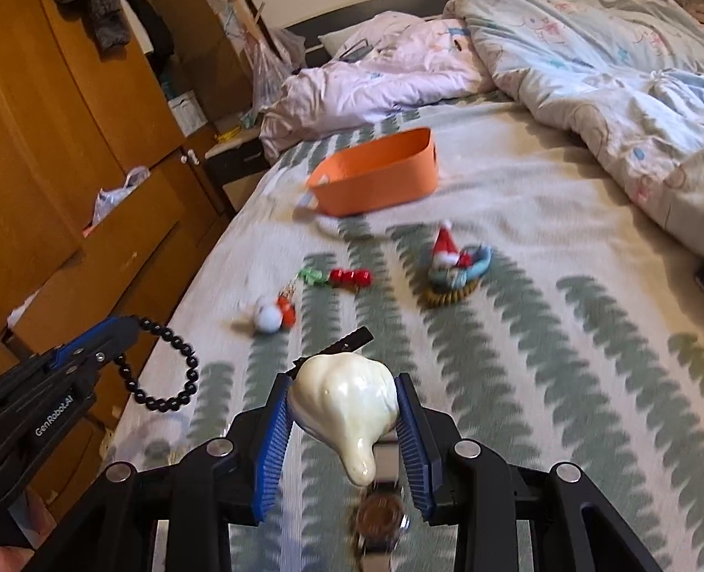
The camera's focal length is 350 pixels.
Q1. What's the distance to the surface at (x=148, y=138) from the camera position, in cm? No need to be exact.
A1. roughly 123 cm

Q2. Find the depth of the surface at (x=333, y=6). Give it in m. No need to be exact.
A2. roughly 1.27 m

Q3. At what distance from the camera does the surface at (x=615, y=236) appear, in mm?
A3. roughly 298 mm

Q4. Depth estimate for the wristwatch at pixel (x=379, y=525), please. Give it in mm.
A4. roughly 187 mm

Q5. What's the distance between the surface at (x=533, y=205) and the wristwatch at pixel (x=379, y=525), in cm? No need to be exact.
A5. roughly 38 cm

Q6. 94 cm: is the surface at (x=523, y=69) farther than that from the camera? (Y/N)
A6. N

